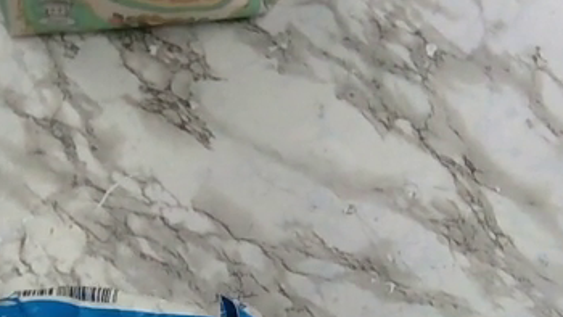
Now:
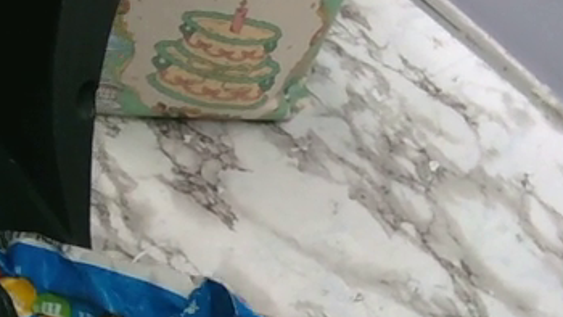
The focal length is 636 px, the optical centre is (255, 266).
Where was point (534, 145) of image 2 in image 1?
[548, 11]
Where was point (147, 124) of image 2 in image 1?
[107, 39]
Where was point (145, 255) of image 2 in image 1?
[117, 187]
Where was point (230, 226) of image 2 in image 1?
[207, 144]
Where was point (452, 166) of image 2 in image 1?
[452, 47]
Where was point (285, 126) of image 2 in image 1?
[261, 22]
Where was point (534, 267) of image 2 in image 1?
[547, 156]
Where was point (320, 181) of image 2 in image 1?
[303, 81]
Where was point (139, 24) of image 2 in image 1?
out of view
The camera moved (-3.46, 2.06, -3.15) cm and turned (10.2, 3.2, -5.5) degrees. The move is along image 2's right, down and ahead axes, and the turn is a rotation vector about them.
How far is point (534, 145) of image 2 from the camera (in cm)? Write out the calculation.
In image 1: (548, 11)
Lens distortion: small
Corrected for the turn = (548, 11) rotated by (-10.2, -3.2, 5.5) degrees = (509, 164)
Shift in x = 509 − 534 = -25 px
Pixels from centre = 509 − 255 = 254 px
Depth = (focal length × move right − pixels from centre × move ahead) ÷ shift = (636 × (-3.46) − 254 × (-3.15)) ÷ (-25) = (-2200.56 − (-800.1)) ÷ (-25) = -1400.46 ÷ (-25) = 56.0 cm
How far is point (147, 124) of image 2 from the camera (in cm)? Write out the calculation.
In image 1: (107, 39)
Lens distortion: small
Corrected for the turn = (107, 39) rotated by (-10.2, -3.2, 5.5) degrees = (94, 144)
Shift in x = 94 − 147 = -53 px
Pixels from centre = 94 − 255 = -161 px
Depth = (focal length × move right − pixels from centre × move ahead) ÷ shift = (636 × (-3.46) − (-161) × (-3.15)) ÷ (-53) = (-2200.56 − 507.15) ÷ (-53) = -2707.71 ÷ (-53) = 51.1 cm
